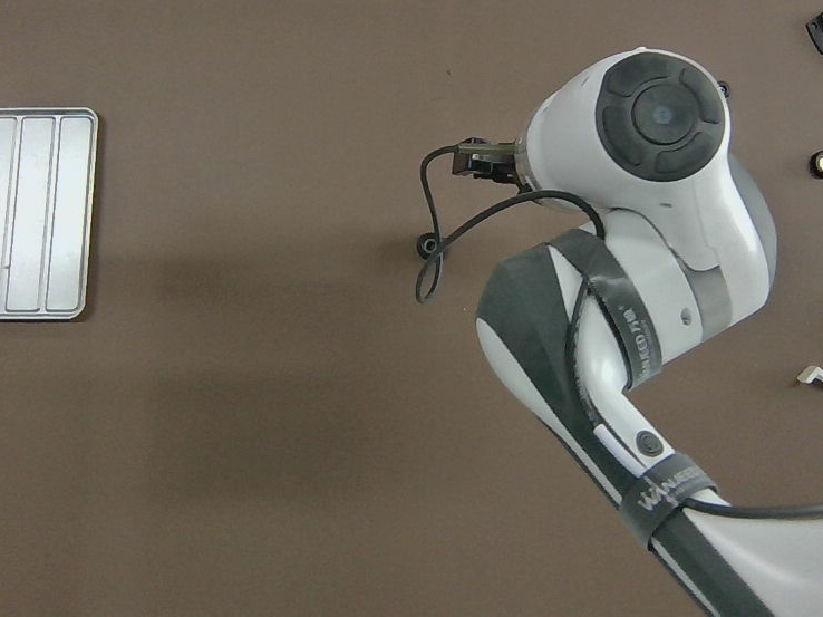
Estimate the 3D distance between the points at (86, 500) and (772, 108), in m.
0.885
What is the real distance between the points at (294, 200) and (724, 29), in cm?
55.1
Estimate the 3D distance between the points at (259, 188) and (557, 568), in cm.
53.7
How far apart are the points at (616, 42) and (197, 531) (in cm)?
72.8
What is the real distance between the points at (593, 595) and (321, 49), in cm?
68.4
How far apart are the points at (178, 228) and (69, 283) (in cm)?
13.1
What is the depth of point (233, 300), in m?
0.862
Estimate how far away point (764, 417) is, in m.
0.855
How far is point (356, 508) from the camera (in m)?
0.839
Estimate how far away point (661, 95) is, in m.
0.403
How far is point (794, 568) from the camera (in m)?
0.347
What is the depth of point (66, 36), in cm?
90.0
